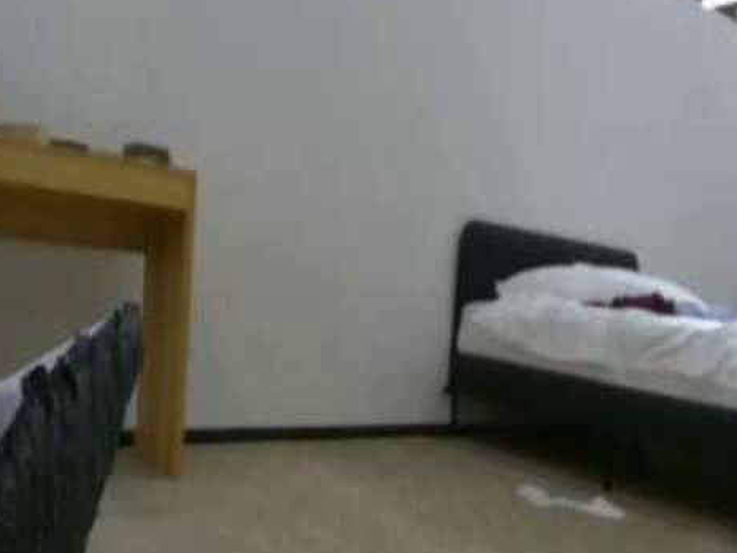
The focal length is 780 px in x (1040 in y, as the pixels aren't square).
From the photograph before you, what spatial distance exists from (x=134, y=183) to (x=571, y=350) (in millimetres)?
1803

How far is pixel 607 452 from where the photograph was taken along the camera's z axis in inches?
147.38

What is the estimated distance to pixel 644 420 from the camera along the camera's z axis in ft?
9.537

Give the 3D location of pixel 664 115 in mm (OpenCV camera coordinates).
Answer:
(1838, -745, 4707)

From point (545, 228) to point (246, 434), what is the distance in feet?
6.250

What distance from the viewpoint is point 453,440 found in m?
3.709

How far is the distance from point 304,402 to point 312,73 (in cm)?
106.8

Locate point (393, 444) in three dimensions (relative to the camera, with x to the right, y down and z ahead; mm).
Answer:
(123, 577, 3502)

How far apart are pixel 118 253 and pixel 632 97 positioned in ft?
10.100

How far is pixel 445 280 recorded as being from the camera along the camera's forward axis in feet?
12.480

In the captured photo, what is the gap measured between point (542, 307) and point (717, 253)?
7.475 ft

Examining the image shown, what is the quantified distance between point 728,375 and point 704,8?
2.869 metres

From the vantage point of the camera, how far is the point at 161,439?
8.708 ft

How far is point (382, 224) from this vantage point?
11.759ft

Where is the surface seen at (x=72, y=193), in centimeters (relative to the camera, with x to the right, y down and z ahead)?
(-93.3, -19.7, 249.3)

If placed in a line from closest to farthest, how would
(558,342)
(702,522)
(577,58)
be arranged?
(702,522) < (558,342) < (577,58)

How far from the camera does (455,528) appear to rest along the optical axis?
7.756 feet

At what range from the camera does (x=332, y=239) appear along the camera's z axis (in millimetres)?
3437

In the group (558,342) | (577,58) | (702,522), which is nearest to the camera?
(702,522)

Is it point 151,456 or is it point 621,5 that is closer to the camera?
point 151,456

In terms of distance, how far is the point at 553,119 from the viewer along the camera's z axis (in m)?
4.201

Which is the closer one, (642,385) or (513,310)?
(642,385)
